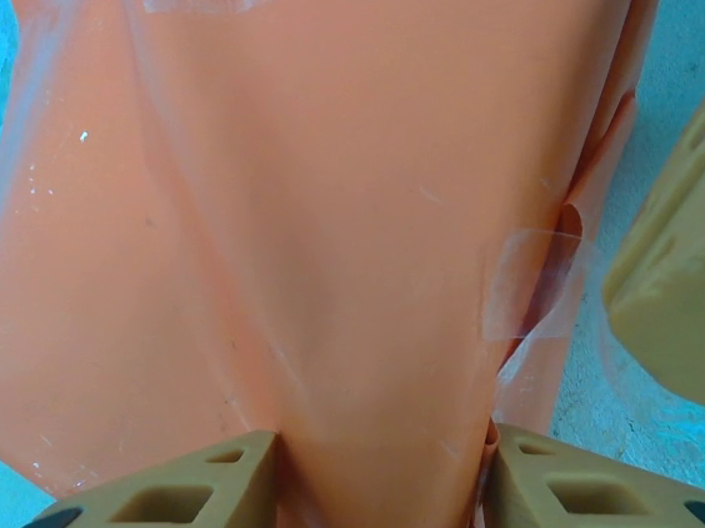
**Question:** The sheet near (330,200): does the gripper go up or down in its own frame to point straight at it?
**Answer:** up

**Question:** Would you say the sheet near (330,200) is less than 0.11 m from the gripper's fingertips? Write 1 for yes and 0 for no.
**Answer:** 1

